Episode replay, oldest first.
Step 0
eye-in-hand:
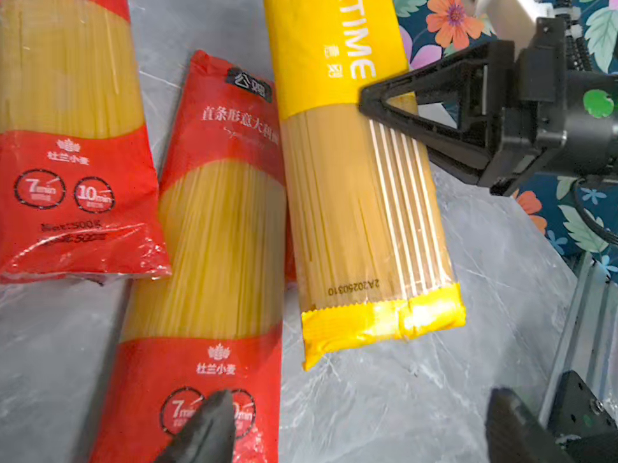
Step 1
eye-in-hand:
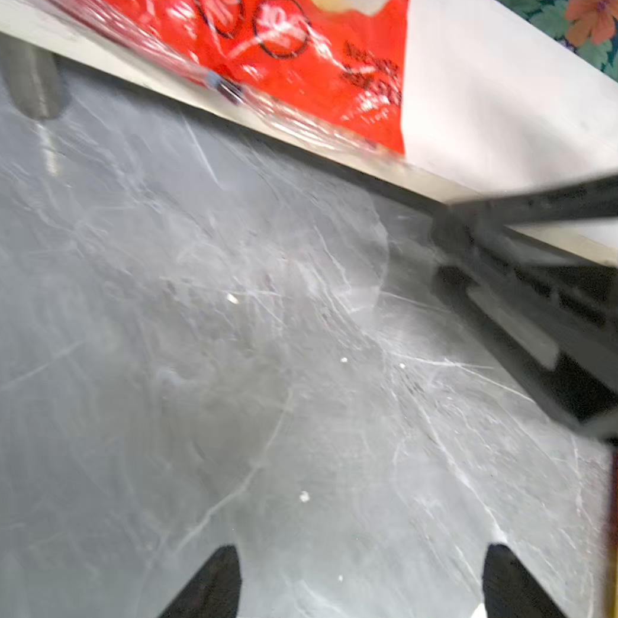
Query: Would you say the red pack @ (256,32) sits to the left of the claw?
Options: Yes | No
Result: Yes
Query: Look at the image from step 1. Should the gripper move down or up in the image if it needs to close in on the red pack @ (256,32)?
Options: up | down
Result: up
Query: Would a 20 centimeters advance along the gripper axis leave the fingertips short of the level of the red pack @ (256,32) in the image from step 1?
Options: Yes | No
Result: No
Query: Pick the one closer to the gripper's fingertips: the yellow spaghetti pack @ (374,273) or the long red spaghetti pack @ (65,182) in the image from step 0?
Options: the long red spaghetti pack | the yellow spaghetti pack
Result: the yellow spaghetti pack
